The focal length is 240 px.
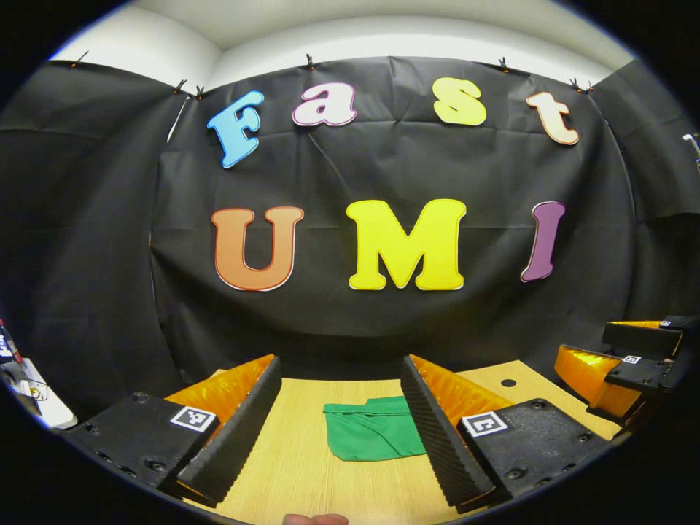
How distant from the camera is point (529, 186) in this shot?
1.740 feet

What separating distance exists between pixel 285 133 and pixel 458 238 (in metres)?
0.599

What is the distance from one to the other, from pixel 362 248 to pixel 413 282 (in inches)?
6.76

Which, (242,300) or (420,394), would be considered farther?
(242,300)

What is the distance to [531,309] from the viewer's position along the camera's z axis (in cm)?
59.2

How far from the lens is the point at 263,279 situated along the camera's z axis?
2.005 ft

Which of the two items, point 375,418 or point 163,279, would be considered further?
point 163,279

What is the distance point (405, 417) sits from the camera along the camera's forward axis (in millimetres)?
463

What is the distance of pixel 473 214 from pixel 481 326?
0.380m

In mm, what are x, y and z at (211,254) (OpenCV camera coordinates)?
(-411, -28, 605)

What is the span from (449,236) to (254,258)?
53.4 cm

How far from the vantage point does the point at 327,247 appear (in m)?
0.602

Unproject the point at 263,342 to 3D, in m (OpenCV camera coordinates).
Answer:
(-0.259, 0.272, 0.630)

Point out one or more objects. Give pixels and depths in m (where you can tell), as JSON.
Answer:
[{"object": "green shirt", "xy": [372, 433], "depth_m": 0.408}, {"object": "wooden table", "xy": [301, 467]}]

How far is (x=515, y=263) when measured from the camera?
1.860 ft

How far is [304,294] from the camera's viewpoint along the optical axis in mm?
609

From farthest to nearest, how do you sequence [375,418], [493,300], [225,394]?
1. [493,300]
2. [375,418]
3. [225,394]

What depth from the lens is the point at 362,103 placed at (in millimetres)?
543
